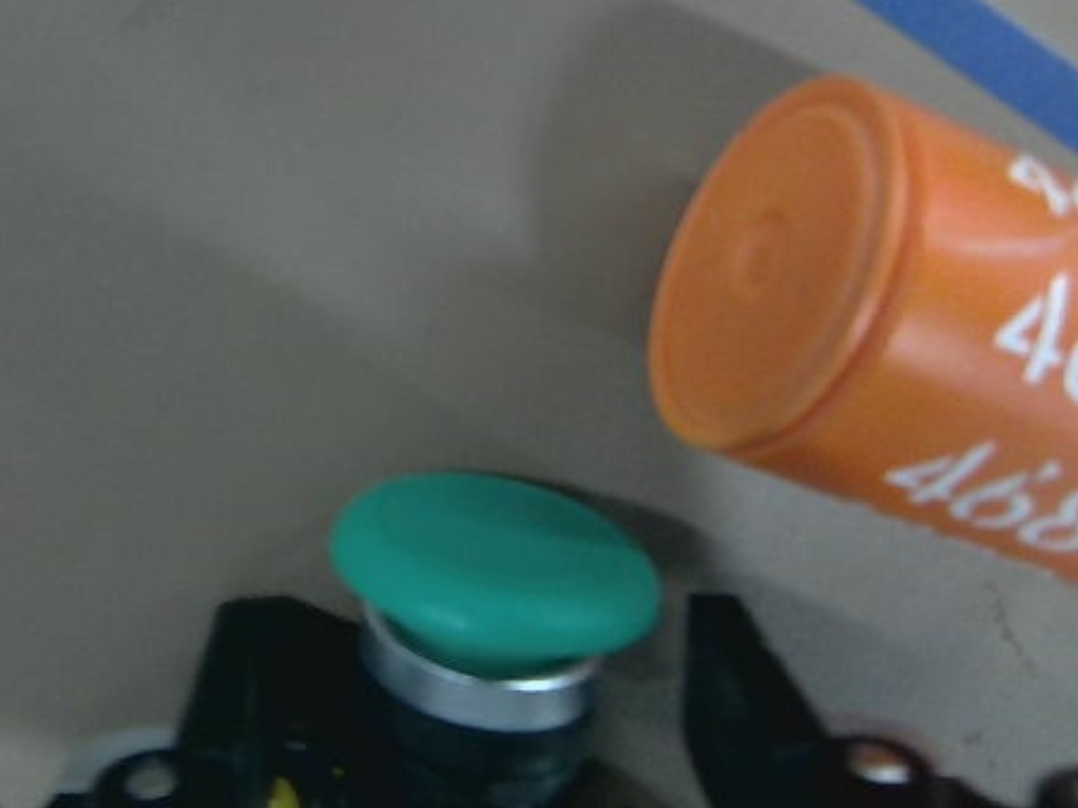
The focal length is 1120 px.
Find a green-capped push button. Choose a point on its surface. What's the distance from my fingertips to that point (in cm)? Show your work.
Where the fingertips would meet: pixel (475, 656), depth ≈ 16.0 cm
Green-capped push button: pixel (496, 575), depth ≈ 12.1 cm
Forward = object depth - fingertip depth = 12.1 - 16.0 = -3.9 cm
Right of the fingertips ≈ -0.1 cm
Down from the fingertips ≈ -2.3 cm
Total distance = sqrt(forward^2 + right^2 + down^2) = sqrt((-3.9)^2 + (-0.1)^2 + (-2.3)^2) = 4.5 cm
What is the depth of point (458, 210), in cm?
14.7
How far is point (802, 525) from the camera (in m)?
0.160
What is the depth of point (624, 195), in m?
0.150
